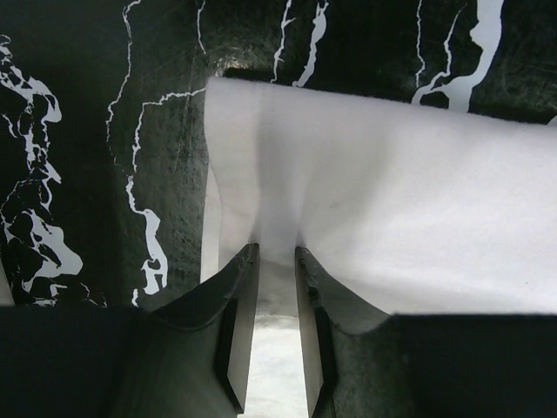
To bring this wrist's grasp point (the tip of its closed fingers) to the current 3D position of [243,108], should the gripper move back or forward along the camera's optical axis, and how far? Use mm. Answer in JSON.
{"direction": "back", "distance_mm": 26}

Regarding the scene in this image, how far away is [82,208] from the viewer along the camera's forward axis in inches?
6.15

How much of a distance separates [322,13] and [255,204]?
73 mm

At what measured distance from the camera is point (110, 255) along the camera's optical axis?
0.17 metres

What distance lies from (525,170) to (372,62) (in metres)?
0.07

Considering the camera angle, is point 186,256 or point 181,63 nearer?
point 181,63

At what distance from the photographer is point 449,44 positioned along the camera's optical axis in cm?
10.7

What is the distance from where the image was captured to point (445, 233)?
136 millimetres

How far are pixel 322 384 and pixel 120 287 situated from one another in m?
0.14

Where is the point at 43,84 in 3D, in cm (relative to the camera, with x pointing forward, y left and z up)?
(13.0, 9.1, 4.9)

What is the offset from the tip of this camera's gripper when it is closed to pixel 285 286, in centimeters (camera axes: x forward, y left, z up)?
(1.0, -0.5, -1.5)

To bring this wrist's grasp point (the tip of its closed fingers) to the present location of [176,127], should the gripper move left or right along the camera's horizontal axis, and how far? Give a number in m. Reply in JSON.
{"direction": "left", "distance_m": 0.038}

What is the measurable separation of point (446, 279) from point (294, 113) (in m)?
0.10

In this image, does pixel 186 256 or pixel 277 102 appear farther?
pixel 186 256

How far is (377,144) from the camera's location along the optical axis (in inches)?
4.81

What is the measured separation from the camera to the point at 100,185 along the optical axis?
149 mm

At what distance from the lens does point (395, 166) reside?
0.410 feet

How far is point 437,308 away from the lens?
155mm

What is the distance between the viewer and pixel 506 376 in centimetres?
3.0

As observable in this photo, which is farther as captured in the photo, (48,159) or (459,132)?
(48,159)

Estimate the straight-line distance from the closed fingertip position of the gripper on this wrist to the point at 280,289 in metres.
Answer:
0.02

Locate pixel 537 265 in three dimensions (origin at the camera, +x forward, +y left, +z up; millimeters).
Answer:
(138, -106, -22)

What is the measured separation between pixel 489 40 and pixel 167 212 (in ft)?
0.45

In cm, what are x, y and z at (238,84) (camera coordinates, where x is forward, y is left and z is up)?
(12.0, 1.4, 4.5)

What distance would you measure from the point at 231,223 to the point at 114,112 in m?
0.06
